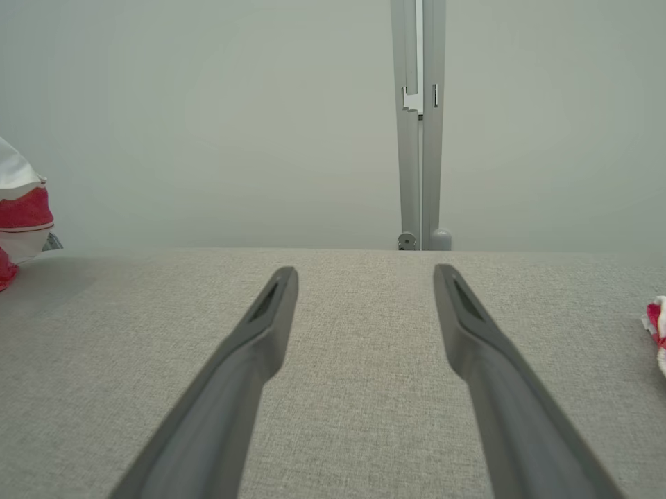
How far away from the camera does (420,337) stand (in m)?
0.261

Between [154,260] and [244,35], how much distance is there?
15.66 inches

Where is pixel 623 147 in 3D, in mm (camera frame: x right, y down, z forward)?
(458, -161, 503)

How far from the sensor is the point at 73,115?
0.738 meters

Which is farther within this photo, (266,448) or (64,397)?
(64,397)

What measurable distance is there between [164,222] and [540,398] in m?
0.889

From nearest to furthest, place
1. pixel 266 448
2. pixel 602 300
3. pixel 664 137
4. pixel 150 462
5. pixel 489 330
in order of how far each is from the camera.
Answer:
1. pixel 150 462
2. pixel 489 330
3. pixel 266 448
4. pixel 602 300
5. pixel 664 137

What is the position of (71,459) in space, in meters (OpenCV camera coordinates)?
(-0.164, 0.132, 0.215)

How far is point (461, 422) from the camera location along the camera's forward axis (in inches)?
7.80

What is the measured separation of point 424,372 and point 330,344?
0.074 meters

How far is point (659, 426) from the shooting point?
17.8cm

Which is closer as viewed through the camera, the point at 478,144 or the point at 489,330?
the point at 489,330

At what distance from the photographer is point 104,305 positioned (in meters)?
0.359

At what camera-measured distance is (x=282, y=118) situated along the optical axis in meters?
0.624

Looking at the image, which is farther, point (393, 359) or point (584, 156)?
point (584, 156)

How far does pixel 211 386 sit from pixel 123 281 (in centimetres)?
39.6

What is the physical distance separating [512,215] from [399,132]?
0.256 meters

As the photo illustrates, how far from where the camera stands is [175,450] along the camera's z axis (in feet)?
0.189

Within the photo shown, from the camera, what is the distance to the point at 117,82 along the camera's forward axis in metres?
0.672

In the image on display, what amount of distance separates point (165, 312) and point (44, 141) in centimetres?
75.2

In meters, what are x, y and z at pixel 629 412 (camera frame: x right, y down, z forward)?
(0.176, 0.097, 0.188)

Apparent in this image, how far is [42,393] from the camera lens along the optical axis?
0.870ft

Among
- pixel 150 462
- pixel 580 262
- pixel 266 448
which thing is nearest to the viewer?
pixel 150 462
